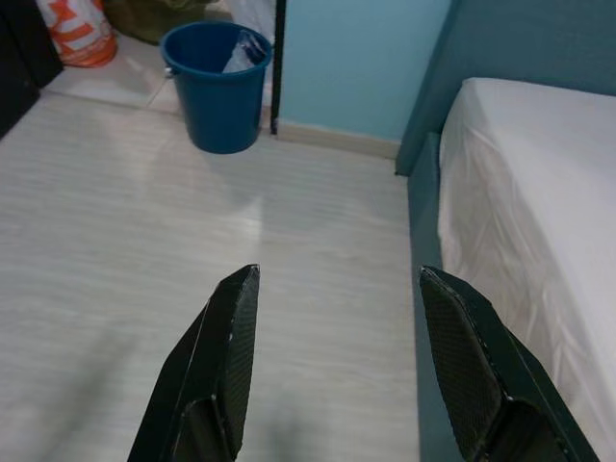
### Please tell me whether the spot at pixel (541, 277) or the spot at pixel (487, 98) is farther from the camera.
the spot at pixel (487, 98)

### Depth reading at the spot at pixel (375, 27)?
99.0 centimetres

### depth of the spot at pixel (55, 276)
89.6 centimetres

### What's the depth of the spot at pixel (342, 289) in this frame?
95.5 centimetres

